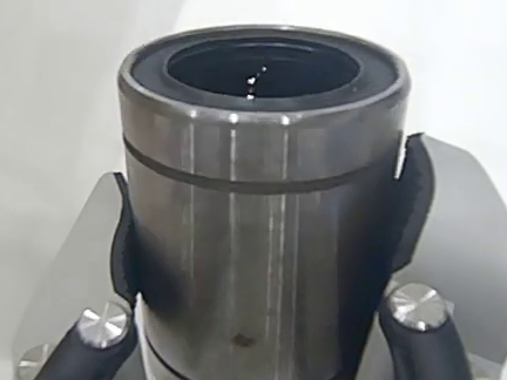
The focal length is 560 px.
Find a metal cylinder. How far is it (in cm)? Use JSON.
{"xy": [259, 137], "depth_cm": 8.6}
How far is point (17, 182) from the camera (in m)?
0.18
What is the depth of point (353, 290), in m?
0.10
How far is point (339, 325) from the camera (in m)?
0.10
